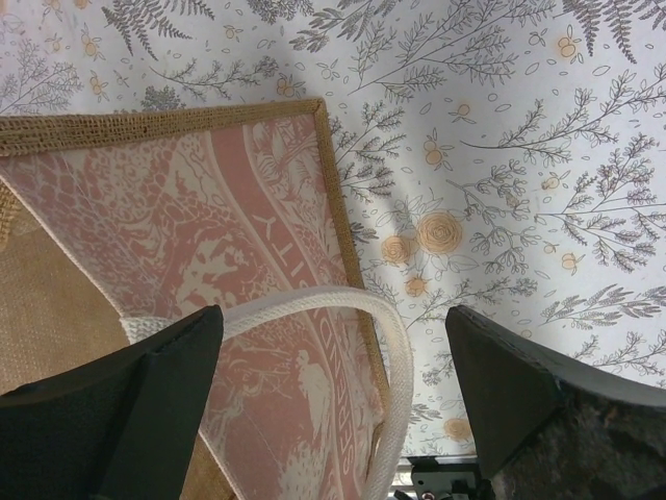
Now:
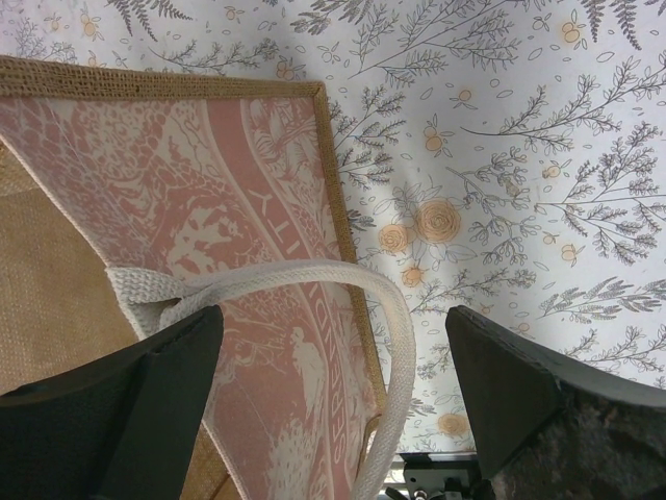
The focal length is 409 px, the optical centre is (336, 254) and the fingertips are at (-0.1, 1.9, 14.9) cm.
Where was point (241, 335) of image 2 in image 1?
[248, 365]
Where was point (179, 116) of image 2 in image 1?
[185, 149]
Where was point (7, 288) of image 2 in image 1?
[23, 316]
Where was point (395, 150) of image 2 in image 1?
[396, 164]
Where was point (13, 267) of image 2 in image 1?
[27, 295]
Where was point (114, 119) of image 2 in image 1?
[124, 161]
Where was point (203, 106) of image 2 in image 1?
[207, 137]
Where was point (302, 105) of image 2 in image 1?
[303, 122]
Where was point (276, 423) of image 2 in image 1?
[283, 449]
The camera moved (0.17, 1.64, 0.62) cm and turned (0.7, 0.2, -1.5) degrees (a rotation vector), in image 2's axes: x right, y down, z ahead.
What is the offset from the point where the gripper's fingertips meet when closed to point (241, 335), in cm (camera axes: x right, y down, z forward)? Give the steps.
Match in image 1: (248, 365)
Lens distortion: small
Without the rotation = (248, 365) rotated by (-0.7, -0.2, 1.5) degrees = (243, 368)
Disparity in y = 368 - 335 = 33 px
Pixels from centre = 368 - 254 = 114 px
Depth = (focal length * move down - pixels from centre * move ahead) / disparity = (409 * 1.64 - 114 * 0.62) / 33 = (670.76 - 70.68) / 33 = 600.08 / 33 = 18.2 cm
Right of the camera = (x - centre x) * depth / focal length = (241 - 336) * 18.2 / 409 = -4.2 cm
Down from the camera = (y - centre y) * depth / focal length = (335 - 254) * 18.2 / 409 = 3.6 cm
From the fingertips = (right, down, depth) - fingertips = (-4.2, 3.6, 18.2) - (-0.1, 1.9, 14.9) = (-4.1, 1.7, 3.3) cm
Between the fingers? no
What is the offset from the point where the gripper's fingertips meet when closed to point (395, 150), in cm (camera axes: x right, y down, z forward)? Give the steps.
Match in image 1: (396, 164)
Lens distortion: small
Without the rotation = (396, 164) rotated by (-0.7, -0.2, 1.5) degrees = (397, 171)
Disparity in y = 171 - 150 = 21 px
Pixels from centre = 171 - 254 = -83 px
Depth = (focal length * move down - pixels from centre * move ahead) / disparity = (409 * 1.64 - (-83) * 0.62) / 21 = (670.76 - (-51.46)) / 21 = 722.22 / 21 = 34.4 cm
Right of the camera = (x - centre x) * depth / focal length = (395 - 336) * 34.4 / 409 = 5.0 cm
Down from the camera = (y - centre y) * depth / focal length = (150 - 254) * 34.4 / 409 = -8.7 cm
From the fingertips = (right, down, depth) - fingertips = (5.0, -8.7, 34.4) - (-0.1, 1.9, 14.9) = (5.1, -10.6, 19.5) cm
Between the fingers? no
